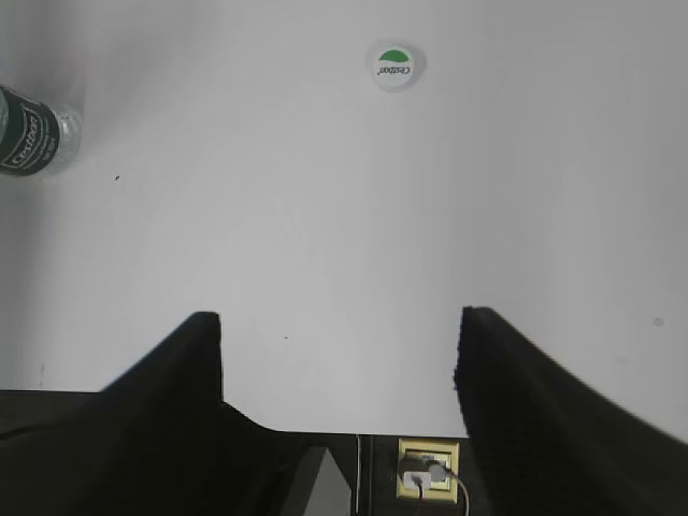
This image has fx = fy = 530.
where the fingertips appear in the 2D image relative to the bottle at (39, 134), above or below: Below
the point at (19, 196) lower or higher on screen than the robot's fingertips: Higher
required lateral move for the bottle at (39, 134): Left
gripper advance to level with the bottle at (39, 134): 28.5 centimetres
